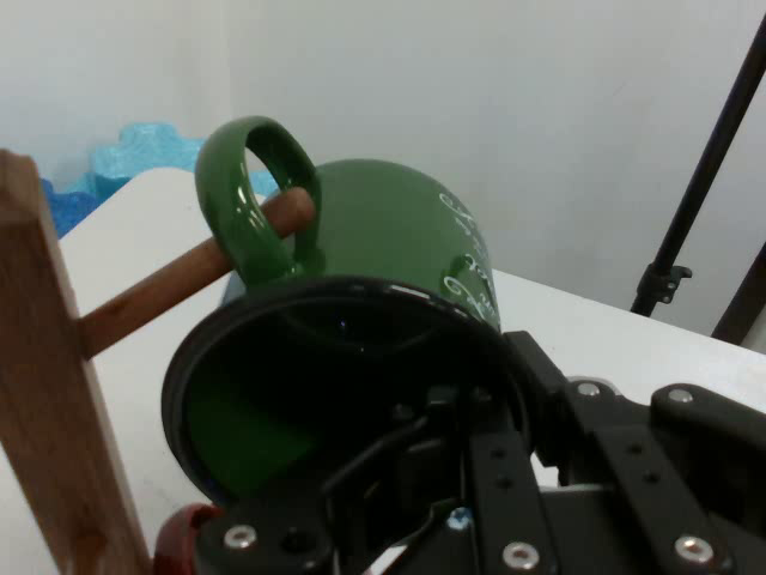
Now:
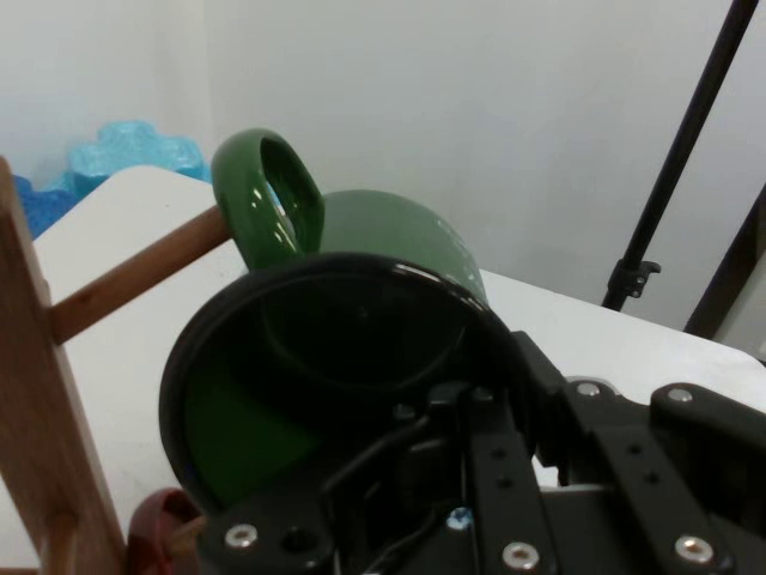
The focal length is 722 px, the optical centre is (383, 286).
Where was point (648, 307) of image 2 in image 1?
[675, 312]
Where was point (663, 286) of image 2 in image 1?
[693, 292]
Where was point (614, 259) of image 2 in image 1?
[644, 263]
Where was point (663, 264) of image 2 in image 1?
[694, 269]
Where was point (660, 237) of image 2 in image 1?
[690, 242]
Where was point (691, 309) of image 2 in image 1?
[719, 314]
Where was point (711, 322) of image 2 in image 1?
[740, 328]
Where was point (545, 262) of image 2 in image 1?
[569, 266]
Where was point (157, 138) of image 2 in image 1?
[178, 140]
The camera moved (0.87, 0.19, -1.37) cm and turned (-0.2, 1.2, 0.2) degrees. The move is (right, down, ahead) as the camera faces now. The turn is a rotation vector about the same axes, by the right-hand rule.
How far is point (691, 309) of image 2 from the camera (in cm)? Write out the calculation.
Match in image 1: (719, 314)
Lens distortion: small
With the camera's turn undone = (719, 314) rotated by (0.2, -1.2, -0.2) degrees = (701, 310)
Parallax in x = 701 − 691 = 10 px
Pixels from centre = 701 − 383 = 318 px
Depth = (focal length × move right − pixels from centre × move ahead) ÷ parallax = (722 × 0.87 − 318 × (-1.37)) ÷ 10 = (628.14 − (-435.66)) ÷ 10 = 1063.8 ÷ 10 = 106.4 cm
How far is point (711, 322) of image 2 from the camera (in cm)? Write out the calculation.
Match in image 1: (740, 328)
Lens distortion: small
With the camera's turn undone = (740, 328) rotated by (0.2, -1.2, -0.2) degrees = (721, 324)
Parallax in x = 721 − 711 = 10 px
Pixels from centre = 721 − 383 = 338 px
Depth = (focal length × move right − pixels from centre × move ahead) ÷ parallax = (722 × 0.87 − 338 × (-1.37)) ÷ 10 = (628.14 − (-463.06)) ÷ 10 = 1091.2 ÷ 10 = 109.1 cm
